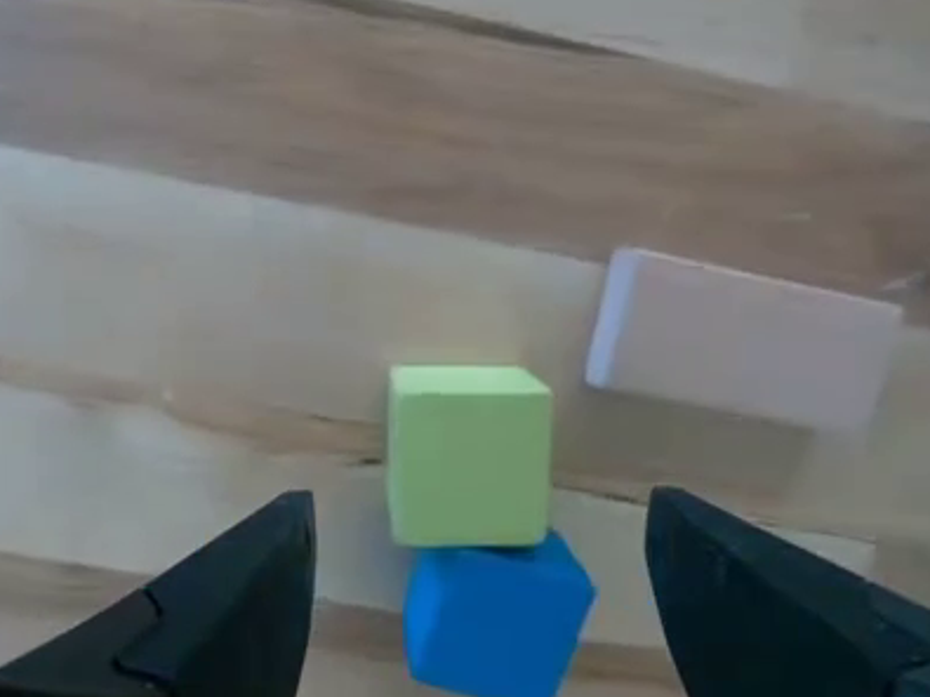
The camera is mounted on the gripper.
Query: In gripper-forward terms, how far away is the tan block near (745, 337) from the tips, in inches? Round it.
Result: Roughly 2 inches
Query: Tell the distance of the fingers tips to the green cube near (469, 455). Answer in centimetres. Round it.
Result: Roughly 3 centimetres
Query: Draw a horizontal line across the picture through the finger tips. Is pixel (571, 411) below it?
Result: No
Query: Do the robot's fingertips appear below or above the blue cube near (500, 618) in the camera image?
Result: Above
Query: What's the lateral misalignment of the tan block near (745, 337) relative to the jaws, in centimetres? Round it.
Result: Right by 6 centimetres
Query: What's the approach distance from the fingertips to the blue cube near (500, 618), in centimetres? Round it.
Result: Roughly 3 centimetres
